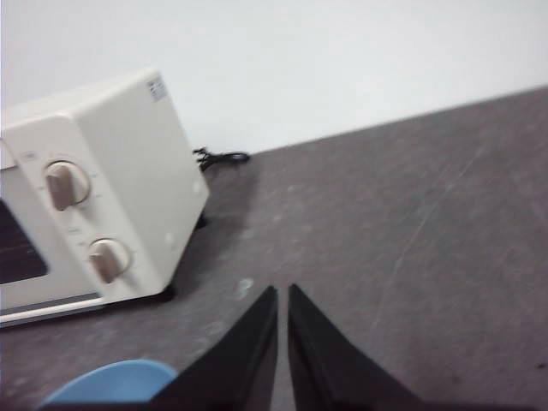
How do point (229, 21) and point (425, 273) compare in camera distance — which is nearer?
point (425, 273)

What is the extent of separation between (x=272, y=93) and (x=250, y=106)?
4.6cm

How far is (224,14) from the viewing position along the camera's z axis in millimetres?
622

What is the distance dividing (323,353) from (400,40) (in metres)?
0.653

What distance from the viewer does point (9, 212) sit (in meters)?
0.329

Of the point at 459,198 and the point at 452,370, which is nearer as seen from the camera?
the point at 452,370

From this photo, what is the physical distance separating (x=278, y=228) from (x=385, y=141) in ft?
0.858

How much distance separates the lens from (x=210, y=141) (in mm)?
727

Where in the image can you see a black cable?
(221, 157)

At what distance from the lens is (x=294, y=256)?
405mm

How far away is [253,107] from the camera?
69.2cm

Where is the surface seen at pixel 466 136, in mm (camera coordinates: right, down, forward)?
(265, -97, 554)

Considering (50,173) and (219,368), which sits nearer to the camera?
(219,368)

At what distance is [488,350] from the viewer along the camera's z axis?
254 millimetres

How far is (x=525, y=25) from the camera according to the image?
2.014 feet

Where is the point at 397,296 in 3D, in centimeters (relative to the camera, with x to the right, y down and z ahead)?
(9.6, 7.6, 31.7)

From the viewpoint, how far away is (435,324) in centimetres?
28.4
